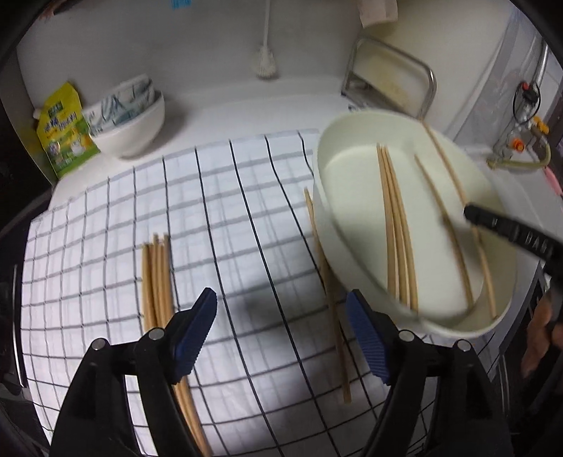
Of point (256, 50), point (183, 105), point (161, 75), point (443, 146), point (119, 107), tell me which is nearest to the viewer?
point (119, 107)

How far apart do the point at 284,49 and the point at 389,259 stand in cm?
40.4

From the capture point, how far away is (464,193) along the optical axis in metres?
0.25

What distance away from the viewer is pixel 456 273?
19.1 cm

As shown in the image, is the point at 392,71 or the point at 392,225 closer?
the point at 392,225

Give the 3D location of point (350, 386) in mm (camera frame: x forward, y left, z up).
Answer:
(153, -64, -144)

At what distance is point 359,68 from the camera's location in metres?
0.35

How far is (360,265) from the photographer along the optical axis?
13.1 centimetres

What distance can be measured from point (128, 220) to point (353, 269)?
0.26m

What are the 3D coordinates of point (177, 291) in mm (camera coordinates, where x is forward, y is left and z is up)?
(189, 101, -61)

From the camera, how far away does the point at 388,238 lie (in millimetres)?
207

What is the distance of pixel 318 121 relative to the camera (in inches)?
13.93

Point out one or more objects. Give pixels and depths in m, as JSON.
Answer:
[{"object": "checked cloth", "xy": [104, 281], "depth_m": 0.182}]

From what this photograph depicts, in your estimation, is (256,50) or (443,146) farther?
(256,50)

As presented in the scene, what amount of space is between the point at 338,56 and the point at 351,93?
3.66 inches

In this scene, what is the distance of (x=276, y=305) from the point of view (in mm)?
191

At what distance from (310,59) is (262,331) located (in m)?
0.48

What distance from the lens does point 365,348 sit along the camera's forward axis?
77 mm
